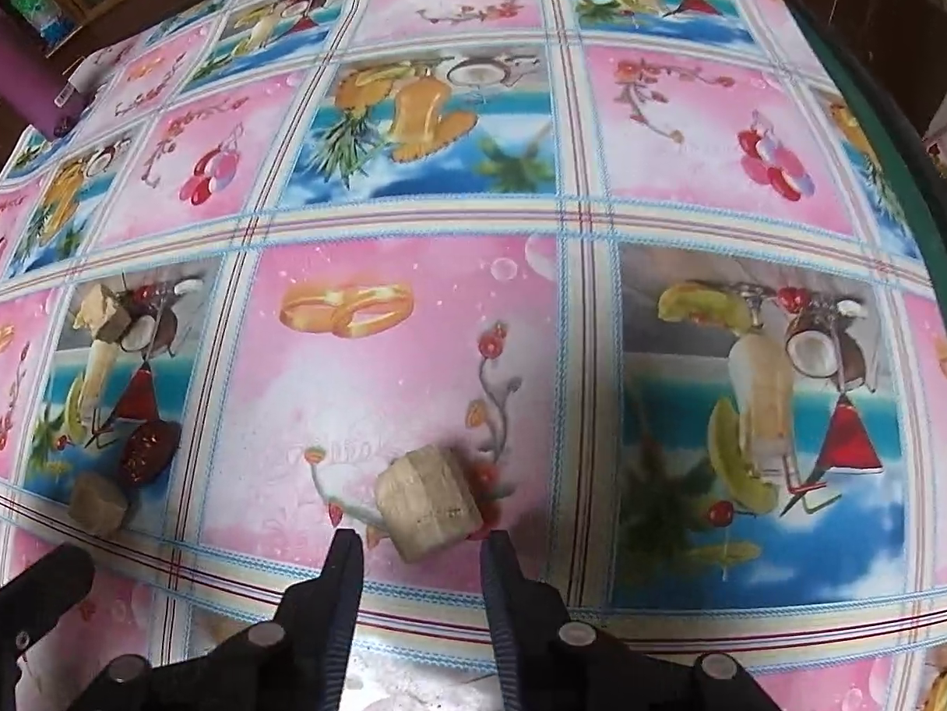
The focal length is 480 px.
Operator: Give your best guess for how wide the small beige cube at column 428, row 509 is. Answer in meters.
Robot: 0.025 meters
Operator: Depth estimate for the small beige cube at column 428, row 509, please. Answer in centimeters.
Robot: 12.6 centimeters
